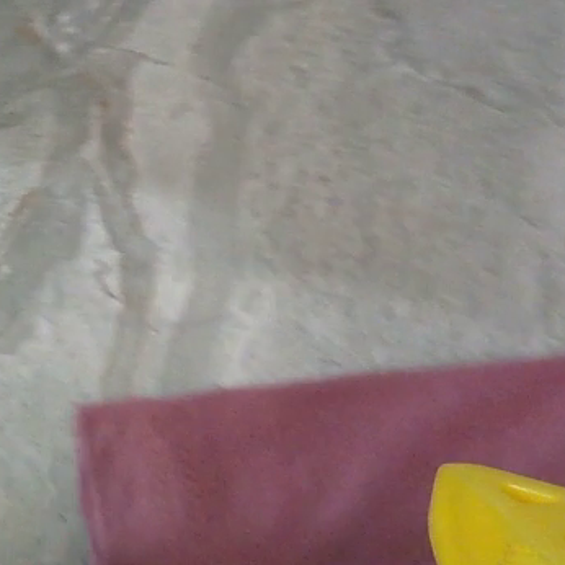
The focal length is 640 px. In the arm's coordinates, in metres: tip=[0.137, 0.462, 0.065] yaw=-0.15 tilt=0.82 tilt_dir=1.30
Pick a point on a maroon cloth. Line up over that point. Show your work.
Maroon cloth: at (257, 515)
Going straight down, the gripper lands at: (181, 502)
Offset right in the image ≈ 0.016 m
Offset up in the image ≈ -0.003 m
Image right, in the arm's axes = (cos(yaw), sin(yaw)) = (cos(-0.15), sin(-0.15)) = (0.989, -0.149)
Image up, in the arm's axes = (-sin(yaw), cos(yaw)) = (0.149, 0.989)
Move = offset right * image right + offset up * image up = 0.016 * (0.989, -0.149) + (-0.003) * (0.149, 0.989) = (0.015, -0.005) m
New position = tip + move = (0.137, 0.462) + (0.015, -0.005) = (0.152, 0.457) m
Length of the move = sqrt(0.015^2 + (-0.005)^2) = 0.016 m
Lined up to begin with (within 0.02 m)? 0.016 < 0.02, so yes
